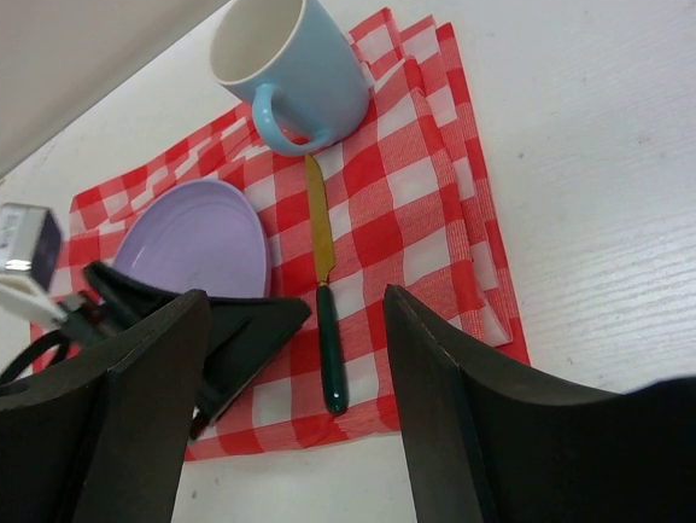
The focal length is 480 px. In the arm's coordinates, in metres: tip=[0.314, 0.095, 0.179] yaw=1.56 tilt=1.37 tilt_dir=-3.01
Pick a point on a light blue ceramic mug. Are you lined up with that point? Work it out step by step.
Light blue ceramic mug: pixel (286, 52)
Going straight down, the gripper lands at: (468, 370)
Gap right in the image: about -0.041 m
Gap up in the image: about 0.168 m
Image right, in the arm's axes = (cos(yaw), sin(yaw)) = (cos(1.56), sin(1.56)) = (0.011, 1.000)
Image up, in the arm's axes = (-sin(yaw), cos(yaw)) = (-1.000, 0.011)
Move = gap right * image right + gap up * image up = -0.041 * (0.011, 1.000) + 0.168 * (-1.000, 0.011) = (-0.168, -0.039) m
Goal = tip + move = (0.314, 0.095) + (-0.168, -0.039) = (0.146, 0.056) m
Distance to move = sqrt((-0.168)^2 + (-0.039)^2) = 0.172 m
Lined up (within 0.02 m)? 0.172 >= 0.02, so no
